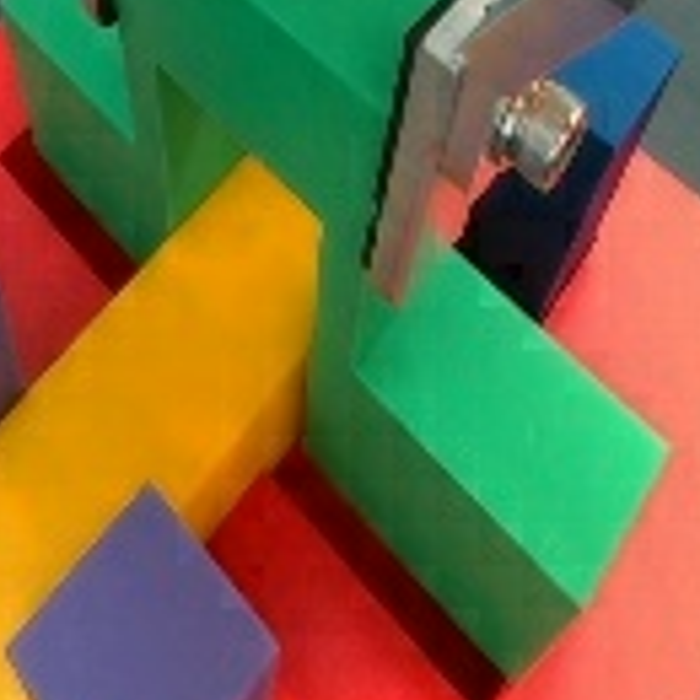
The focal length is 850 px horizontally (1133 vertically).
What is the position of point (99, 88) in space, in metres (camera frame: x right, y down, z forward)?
(-0.057, -0.045, 0.184)

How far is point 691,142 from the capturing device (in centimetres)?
33.7

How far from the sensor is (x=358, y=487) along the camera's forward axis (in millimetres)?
198

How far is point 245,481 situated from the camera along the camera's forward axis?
0.190 metres

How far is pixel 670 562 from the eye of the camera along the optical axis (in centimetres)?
20.7

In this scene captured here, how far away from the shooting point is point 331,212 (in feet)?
0.463

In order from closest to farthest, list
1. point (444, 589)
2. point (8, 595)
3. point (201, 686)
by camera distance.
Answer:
point (201, 686), point (8, 595), point (444, 589)

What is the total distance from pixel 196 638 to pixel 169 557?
1.0 cm

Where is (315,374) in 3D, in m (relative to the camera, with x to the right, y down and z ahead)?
(-0.008, 0.004, 0.181)

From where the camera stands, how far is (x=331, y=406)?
0.606 ft

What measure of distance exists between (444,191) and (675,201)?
15.2 cm

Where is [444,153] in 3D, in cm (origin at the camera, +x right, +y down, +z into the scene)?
(1.2, -2.0, 11.4)

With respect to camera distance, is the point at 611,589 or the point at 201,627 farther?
the point at 611,589

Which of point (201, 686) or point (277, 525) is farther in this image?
point (277, 525)

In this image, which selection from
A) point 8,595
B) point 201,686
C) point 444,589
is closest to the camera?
point 201,686

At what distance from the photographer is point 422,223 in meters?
0.123

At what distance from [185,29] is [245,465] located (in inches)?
2.93

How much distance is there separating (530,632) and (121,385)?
8.8cm

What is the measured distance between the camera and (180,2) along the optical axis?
13.7 cm

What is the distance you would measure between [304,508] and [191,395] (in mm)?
41

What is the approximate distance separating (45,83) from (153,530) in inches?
4.19

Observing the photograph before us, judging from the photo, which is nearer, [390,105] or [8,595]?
[390,105]

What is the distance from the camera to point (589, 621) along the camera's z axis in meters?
0.199
